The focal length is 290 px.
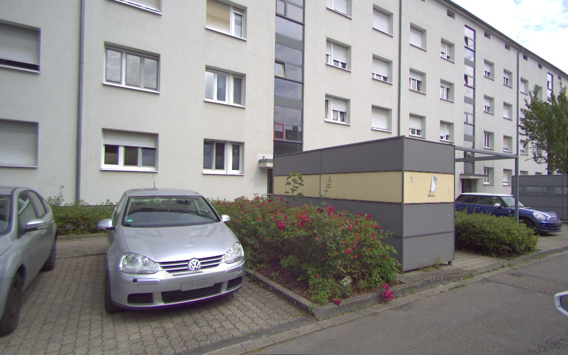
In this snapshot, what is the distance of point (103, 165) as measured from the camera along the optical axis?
995cm

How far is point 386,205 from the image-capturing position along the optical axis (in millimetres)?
5159

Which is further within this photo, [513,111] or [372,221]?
[513,111]

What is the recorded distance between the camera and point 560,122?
1787cm

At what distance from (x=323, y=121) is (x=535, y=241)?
941 cm

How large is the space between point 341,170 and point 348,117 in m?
10.2

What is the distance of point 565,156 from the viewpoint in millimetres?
18823

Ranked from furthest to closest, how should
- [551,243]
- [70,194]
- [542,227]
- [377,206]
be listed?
[542,227]
[70,194]
[551,243]
[377,206]

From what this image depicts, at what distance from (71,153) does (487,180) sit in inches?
1109

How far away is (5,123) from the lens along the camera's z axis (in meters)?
8.64

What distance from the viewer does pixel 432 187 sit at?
213 inches

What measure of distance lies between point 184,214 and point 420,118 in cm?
1855

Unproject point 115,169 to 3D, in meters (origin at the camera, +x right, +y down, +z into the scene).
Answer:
(-5.78, -0.32, 9.87)

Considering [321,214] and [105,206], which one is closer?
[321,214]

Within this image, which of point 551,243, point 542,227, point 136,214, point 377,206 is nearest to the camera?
point 377,206

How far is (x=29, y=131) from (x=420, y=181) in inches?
433

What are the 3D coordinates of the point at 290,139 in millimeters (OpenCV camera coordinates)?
(228, -2056, 15423)

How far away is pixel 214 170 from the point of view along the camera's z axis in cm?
1204

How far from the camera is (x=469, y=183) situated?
22988 mm

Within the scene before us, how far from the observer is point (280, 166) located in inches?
325

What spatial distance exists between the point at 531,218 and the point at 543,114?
40.7ft

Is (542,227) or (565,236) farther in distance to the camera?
(542,227)

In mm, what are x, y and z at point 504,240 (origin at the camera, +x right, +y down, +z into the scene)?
(4970, 1330, 6623)
